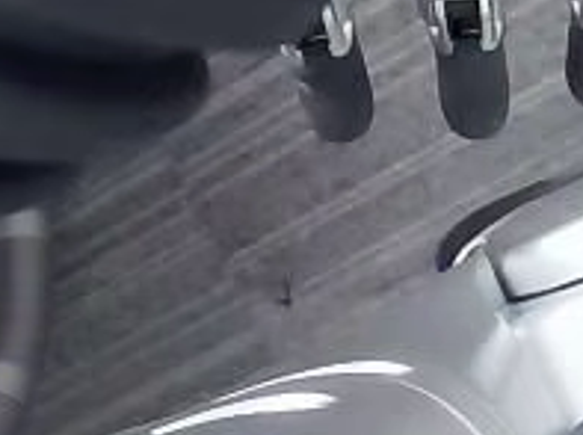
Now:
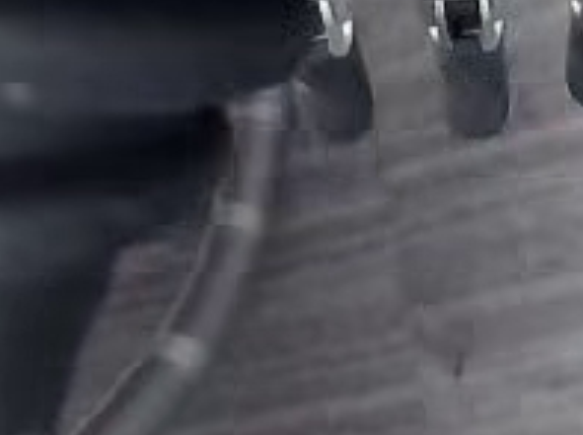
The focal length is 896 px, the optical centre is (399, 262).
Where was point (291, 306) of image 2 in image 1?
[113, 290]
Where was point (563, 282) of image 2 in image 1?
[357, 190]
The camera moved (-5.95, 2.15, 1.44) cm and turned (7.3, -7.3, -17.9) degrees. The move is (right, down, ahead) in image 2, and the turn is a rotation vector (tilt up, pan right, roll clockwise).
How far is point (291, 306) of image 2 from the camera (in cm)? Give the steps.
In image 1: (113, 290)
Lens distortion: small
Without the rotation = (113, 290) rotated by (-7.3, 7.3, 17.9) degrees = (219, 331)
Disparity in x = 219 − 291 = -72 px
Pixels from centre = 219 − 399 = -180 px
Depth = (focal length × move right − pixels from centre × move ahead) ÷ disparity = (896 × (-5.95) − (-180) × 1.44) ÷ (-72) = (-5331.2 − (-259.2)) ÷ (-72) = -5072 ÷ (-72) = 70.4 cm
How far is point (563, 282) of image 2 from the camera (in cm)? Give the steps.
In image 1: (357, 190)
Lens distortion: small
Without the rotation = (357, 190) rotated by (-7.3, 7.3, 17.9) degrees = (476, 311)
Disparity in x = 476 − 563 = -87 px
Pixels from centre = 476 − 399 = 77 px
Depth = (focal length × move right − pixels from centre × move ahead) ÷ disparity = (896 × (-5.95) − 77 × 1.44) ÷ (-87) = (-5331.2 − 110.88) ÷ (-87) = -5442.08 ÷ (-87) = 62.6 cm
